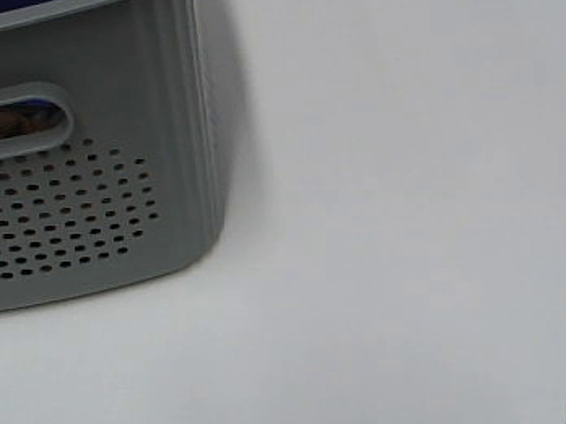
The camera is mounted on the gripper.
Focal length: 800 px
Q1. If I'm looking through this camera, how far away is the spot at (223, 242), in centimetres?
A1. around 47.4 cm

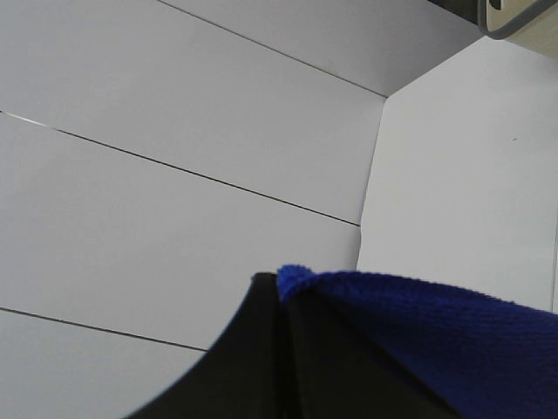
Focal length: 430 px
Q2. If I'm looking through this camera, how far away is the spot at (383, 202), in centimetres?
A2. around 112.3 cm

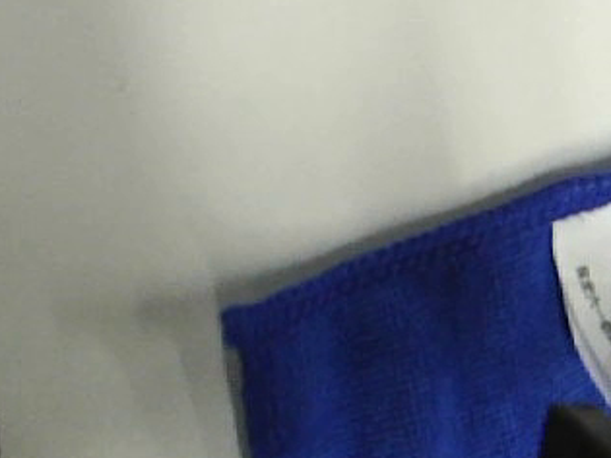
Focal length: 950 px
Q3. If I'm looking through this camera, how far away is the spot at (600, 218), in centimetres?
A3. around 15.5 cm

